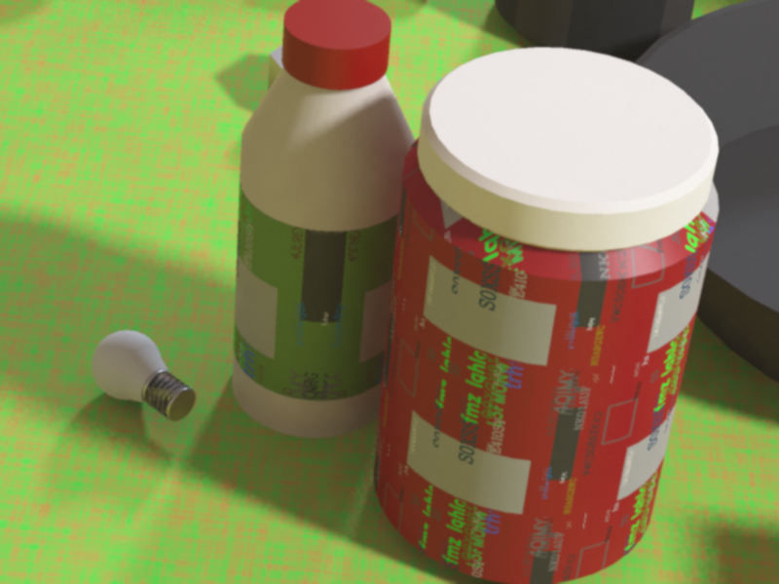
> I need to know which is nearer the camera, the jar at [541, 311] or the surface at [17, 49].
the jar at [541, 311]
> Find the distance between the bottle at [319, 225] and the camera.
55.5 centimetres
> Along the viewing direction, how far away is the surface at [471, 408]?
52.0 centimetres
> The surface at [457, 92] is it farther from camera than the bulb at [140, 375]? Yes or no?
no
> Guess how far the surface at [97, 37] is from the lens.
78.1 centimetres
> What is the direct line distance between the bottle at [319, 225] and the jar at [541, 311]?
8.7 centimetres
